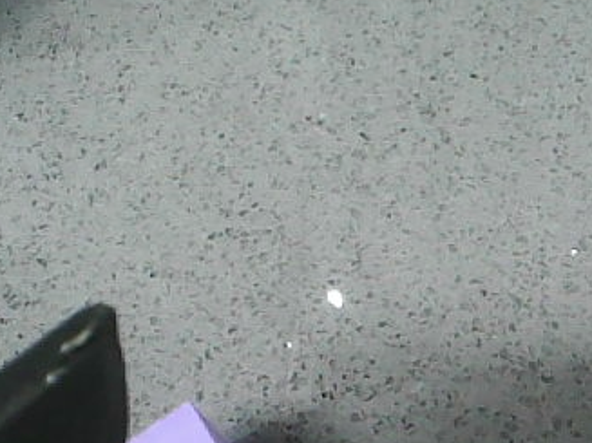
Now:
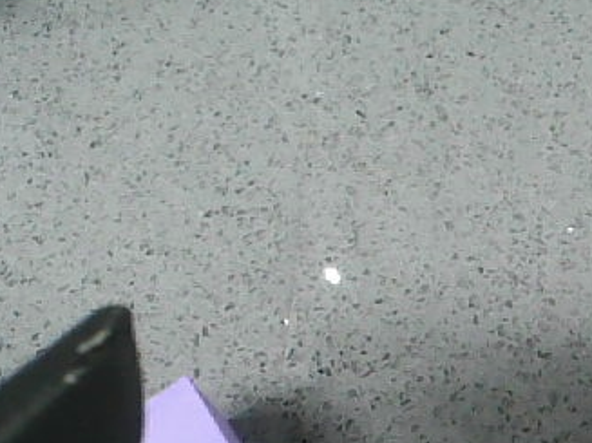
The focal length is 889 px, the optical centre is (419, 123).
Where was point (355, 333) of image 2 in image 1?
[358, 356]
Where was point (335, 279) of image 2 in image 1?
[339, 302]
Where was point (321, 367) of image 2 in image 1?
[324, 391]
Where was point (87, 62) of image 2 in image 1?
[93, 84]
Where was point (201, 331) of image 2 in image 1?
[204, 354]
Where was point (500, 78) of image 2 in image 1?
[503, 100]
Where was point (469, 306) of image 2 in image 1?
[473, 329]
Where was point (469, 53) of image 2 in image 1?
[473, 75]
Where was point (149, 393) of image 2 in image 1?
[152, 416]
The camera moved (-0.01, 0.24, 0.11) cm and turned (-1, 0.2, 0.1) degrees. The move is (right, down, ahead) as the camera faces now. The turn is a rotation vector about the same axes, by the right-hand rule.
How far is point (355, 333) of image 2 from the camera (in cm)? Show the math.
Match in image 1: (358, 356)
Lens distortion: small
Without the rotation = (358, 356) rotated by (1, -0.2, -0.1) degrees = (356, 340)
Parallax in y = 340 - 333 = 7 px, too small to triangulate
Depth ≈ 29.1 cm
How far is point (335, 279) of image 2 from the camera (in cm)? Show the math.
Match in image 1: (339, 302)
Lens distortion: small
Without the rotation = (339, 302) rotated by (1, -0.2, -0.1) degrees = (336, 286)
Parallax in y = 286 - 279 = 7 px, too small to triangulate
Depth ≈ 29.9 cm
